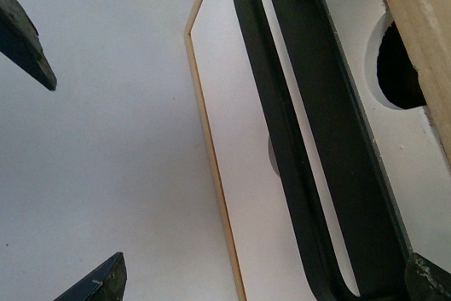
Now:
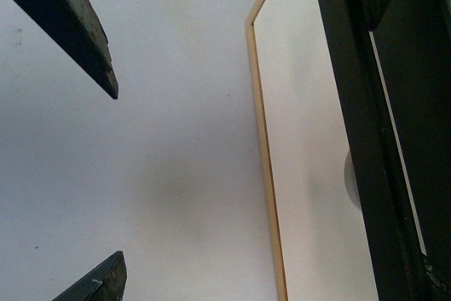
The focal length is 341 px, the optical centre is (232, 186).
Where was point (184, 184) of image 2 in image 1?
[140, 179]
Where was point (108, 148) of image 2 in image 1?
[67, 153]
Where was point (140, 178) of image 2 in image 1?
[99, 177]
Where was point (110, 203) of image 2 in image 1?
[73, 201]
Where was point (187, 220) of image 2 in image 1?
[145, 210]
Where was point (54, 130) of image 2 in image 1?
[14, 139]
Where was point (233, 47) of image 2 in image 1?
[174, 56]
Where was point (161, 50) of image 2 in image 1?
[108, 62]
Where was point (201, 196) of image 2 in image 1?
[156, 188]
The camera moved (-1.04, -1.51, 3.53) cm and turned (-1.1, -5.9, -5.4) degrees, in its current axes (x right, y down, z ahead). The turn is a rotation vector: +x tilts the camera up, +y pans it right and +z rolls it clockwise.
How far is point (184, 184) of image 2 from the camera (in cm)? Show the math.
In image 1: (140, 179)
Lens distortion: small
Corrected for the turn = (140, 179) rotated by (1.1, 5.9, 5.4) degrees = (178, 166)
Shift in y = 166 - 184 = -18 px
Pixels from centre = 166 - 186 = -20 px
Depth = (focal length * move down - pixels from centre * move ahead) / shift = (341 * (-1.51) - (-20) * 3.53) / (-18) = (-514.91 - (-70.6)) / (-18) = -444.31 / (-18) = 24.7 cm
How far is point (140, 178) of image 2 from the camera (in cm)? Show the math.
In image 1: (99, 177)
Lens distortion: small
Corrected for the turn = (99, 177) rotated by (1.1, 5.9, 5.4) degrees = (140, 160)
Shift in y = 160 - 178 = -18 px
Pixels from centre = 160 - 186 = -26 px
Depth = (focal length * move down - pixels from centre * move ahead) / shift = (341 * (-1.51) - (-26) * 3.53) / (-18) = (-514.91 - (-91.78)) / (-18) = -423.13 / (-18) = 23.5 cm
